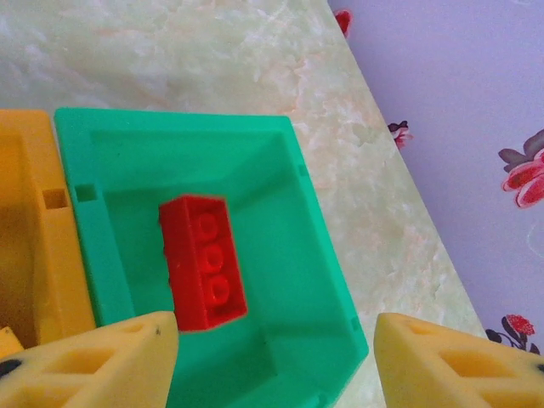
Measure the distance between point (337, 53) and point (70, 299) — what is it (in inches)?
15.40

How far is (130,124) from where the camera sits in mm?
139

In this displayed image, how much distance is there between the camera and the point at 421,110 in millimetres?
417

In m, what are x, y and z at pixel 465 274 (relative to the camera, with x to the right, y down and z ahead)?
(0.259, 0.096, 0.444)

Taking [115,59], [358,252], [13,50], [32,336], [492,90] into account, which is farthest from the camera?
[492,90]

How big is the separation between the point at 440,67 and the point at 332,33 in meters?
0.135

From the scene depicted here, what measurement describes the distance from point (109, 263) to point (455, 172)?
1.359ft

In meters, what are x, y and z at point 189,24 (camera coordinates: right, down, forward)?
(-0.069, -0.151, 0.279)

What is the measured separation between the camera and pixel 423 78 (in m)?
0.404

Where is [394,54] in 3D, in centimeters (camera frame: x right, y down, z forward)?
(15.5, -18.8, 41.8)

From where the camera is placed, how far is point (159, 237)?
0.209m

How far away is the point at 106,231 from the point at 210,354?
0.398 ft

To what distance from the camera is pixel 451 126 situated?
399 millimetres

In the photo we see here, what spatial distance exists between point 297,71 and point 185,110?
14.7 centimetres

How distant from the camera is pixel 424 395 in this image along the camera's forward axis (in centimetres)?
6.7

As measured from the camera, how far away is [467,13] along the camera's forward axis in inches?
13.92

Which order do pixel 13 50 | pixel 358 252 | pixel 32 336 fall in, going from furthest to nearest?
pixel 358 252, pixel 13 50, pixel 32 336

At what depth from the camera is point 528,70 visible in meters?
0.335

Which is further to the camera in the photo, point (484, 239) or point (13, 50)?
point (484, 239)

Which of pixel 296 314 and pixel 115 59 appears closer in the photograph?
pixel 296 314

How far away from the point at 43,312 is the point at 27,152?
6.3 cm

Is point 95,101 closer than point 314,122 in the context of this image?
Yes

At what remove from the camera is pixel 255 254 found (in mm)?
228
